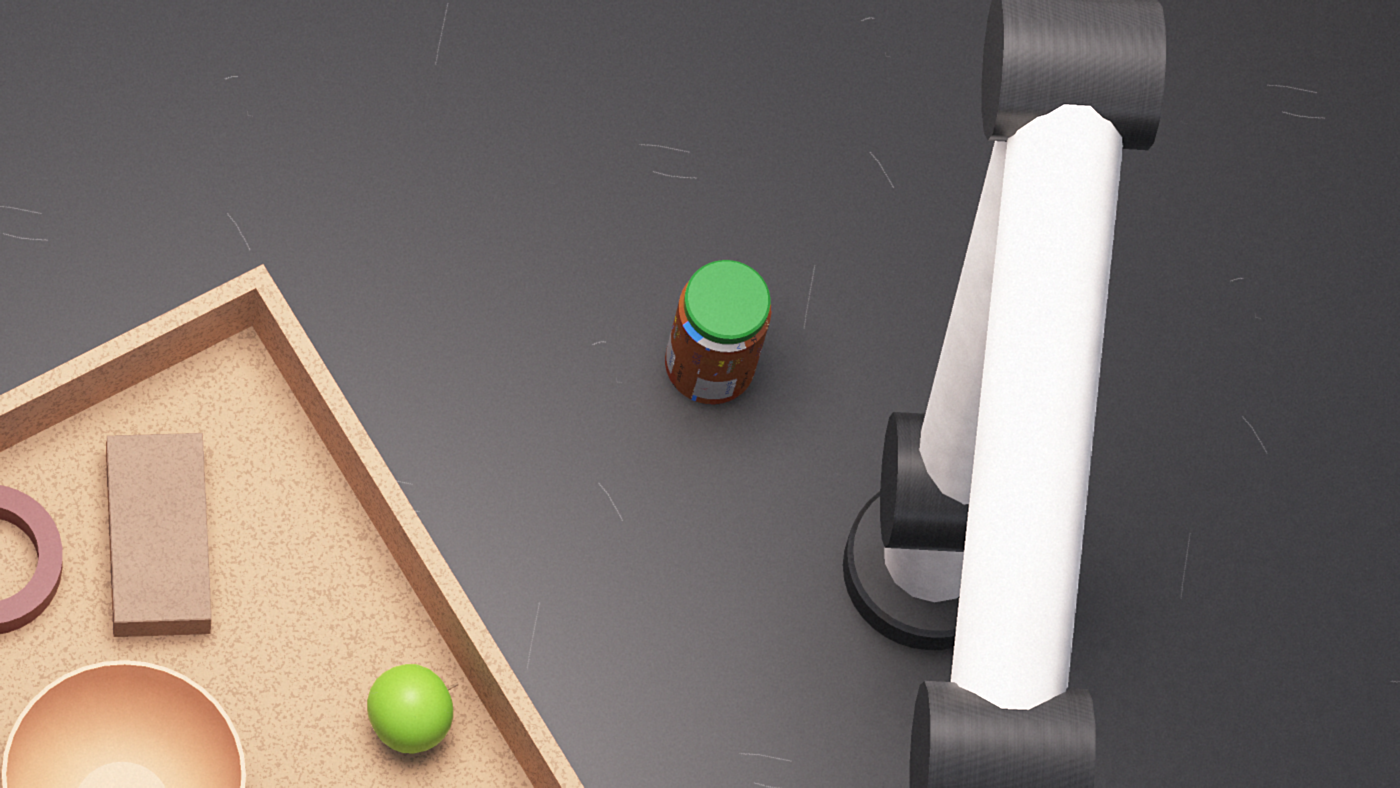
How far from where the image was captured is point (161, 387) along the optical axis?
15.058 ft

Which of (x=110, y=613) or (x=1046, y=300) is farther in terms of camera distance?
(x=110, y=613)

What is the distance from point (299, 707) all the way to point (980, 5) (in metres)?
0.80

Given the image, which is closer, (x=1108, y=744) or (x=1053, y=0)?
(x=1053, y=0)

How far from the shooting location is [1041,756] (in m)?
3.90

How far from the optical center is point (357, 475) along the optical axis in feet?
14.89

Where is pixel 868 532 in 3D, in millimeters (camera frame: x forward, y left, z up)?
(4571, -126, -104)

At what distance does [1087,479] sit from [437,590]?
686 millimetres

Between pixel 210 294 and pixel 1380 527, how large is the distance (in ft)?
2.98

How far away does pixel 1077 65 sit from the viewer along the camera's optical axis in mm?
3970

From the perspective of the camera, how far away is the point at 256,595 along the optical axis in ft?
14.87

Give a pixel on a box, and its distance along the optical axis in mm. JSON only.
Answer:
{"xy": [158, 535], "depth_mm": 4509}

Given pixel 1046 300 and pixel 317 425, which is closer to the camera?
pixel 1046 300

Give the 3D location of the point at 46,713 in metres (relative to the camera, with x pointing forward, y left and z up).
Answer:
(4.429, 0.474, -0.232)

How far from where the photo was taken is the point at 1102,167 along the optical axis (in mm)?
3980

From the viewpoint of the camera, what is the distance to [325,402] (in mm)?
4524

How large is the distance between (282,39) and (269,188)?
0.13 meters

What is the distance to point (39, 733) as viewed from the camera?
4.43 meters
